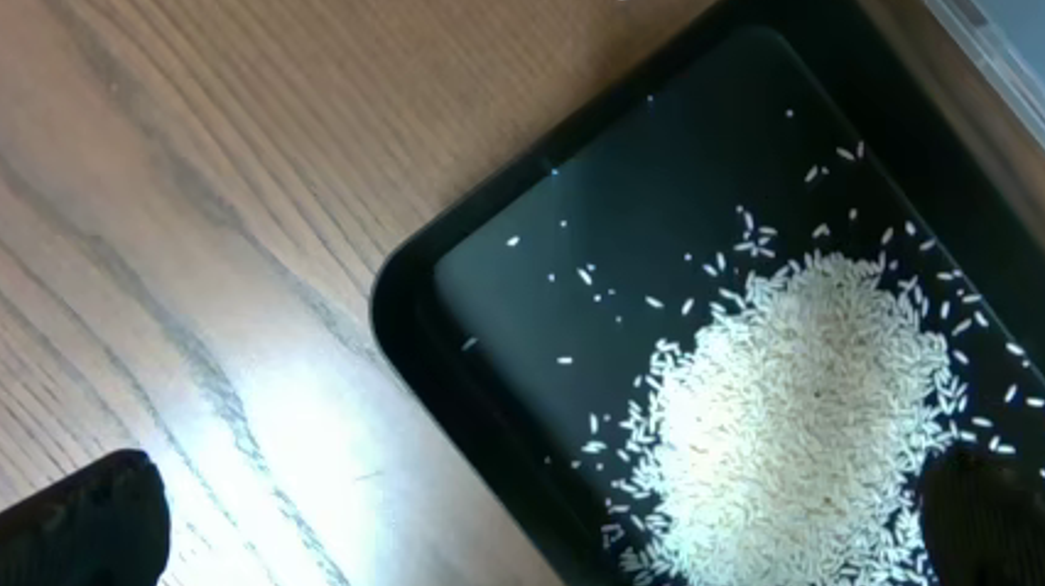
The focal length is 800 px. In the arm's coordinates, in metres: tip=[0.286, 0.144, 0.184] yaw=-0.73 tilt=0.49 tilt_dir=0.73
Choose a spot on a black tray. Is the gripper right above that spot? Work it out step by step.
Black tray: pixel (773, 87)
Where the gripper would land: (502, 320)
Offset right in the image ~ 0.098 m
Offset up in the image ~ 0.085 m
Image right, in the arm's axes = (cos(yaw), sin(yaw)) = (cos(-0.73), sin(-0.73)) = (0.745, -0.667)
Image up, in the arm's axes = (-sin(yaw), cos(yaw)) = (0.667, 0.745)
Move = offset right * image right + offset up * image up = 0.098 * (0.745, -0.667) + 0.085 * (0.667, 0.745) = (0.130, -0.002) m
Goal = tip + move = (0.286, 0.144) + (0.130, -0.002) = (0.416, 0.142) m
Distance to move = sqrt(0.130**2 + (-0.002)**2) = 0.130 m
Lined up (within 0.02 m)? 0.130 >= 0.02, so no
